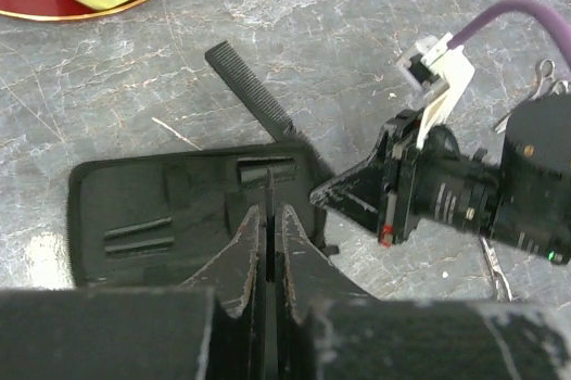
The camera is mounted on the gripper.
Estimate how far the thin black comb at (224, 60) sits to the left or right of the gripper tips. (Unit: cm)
4.9 left
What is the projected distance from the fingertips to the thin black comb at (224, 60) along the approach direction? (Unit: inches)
10.0
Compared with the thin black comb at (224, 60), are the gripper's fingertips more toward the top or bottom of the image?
bottom
